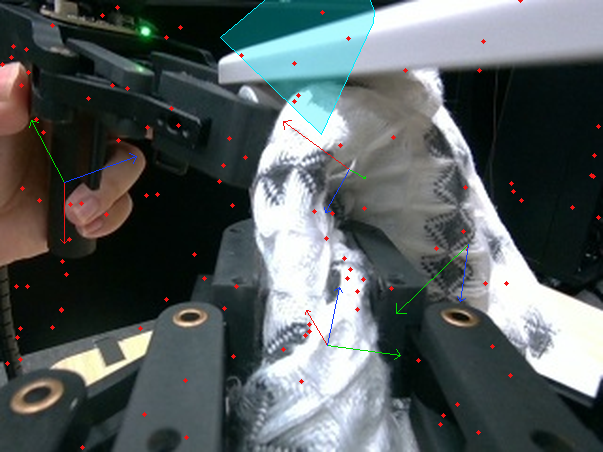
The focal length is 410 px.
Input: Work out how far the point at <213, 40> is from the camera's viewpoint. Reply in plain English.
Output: I'd say 105.0 cm.
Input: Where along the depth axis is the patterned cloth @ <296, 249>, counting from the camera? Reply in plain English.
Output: Maybe 7.9 cm.
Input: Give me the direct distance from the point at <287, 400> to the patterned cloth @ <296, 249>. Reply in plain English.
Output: That's roughly 2.7 cm.
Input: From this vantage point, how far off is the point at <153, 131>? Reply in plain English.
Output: I'd say 12.1 cm.
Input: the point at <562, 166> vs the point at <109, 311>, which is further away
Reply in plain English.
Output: The more distant is the point at <562, 166>.
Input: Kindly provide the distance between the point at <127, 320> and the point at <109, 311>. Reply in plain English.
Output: I get 6.4 cm.
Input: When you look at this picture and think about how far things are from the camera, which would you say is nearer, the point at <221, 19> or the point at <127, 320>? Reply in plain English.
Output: Closer: the point at <221, 19>
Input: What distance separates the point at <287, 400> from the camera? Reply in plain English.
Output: I'd say 6.7 cm.
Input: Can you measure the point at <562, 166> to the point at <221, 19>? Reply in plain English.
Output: Roughly 128.7 cm in a straight line.
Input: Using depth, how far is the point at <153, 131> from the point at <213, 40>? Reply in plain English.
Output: Around 105.1 cm, point to point.
